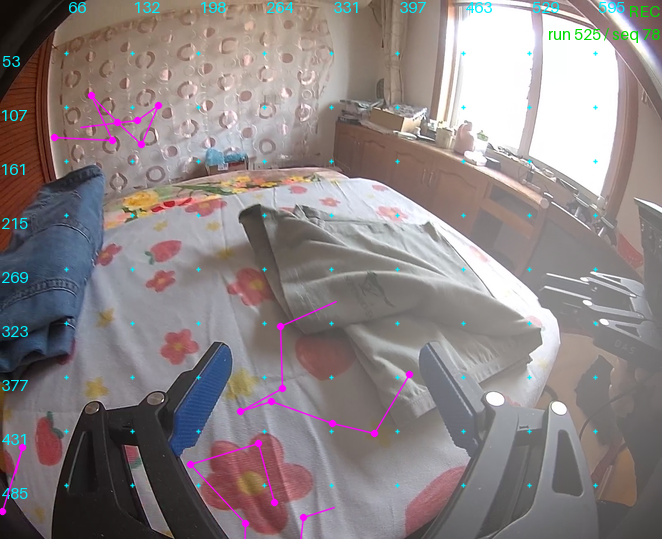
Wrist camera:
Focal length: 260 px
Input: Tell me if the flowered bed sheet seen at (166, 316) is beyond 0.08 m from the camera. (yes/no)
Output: Yes
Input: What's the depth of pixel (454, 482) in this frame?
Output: 0.112 m
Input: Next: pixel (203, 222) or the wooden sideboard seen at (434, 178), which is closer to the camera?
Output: Pixel (203, 222)
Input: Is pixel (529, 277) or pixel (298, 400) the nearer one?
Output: Pixel (298, 400)
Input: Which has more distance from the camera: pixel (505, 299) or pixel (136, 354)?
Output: Pixel (505, 299)
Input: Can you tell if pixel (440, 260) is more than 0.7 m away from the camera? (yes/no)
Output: No
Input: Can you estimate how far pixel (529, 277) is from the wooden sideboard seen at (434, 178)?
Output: 0.883 m
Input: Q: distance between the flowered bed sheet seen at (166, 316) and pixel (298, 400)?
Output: 0.136 m
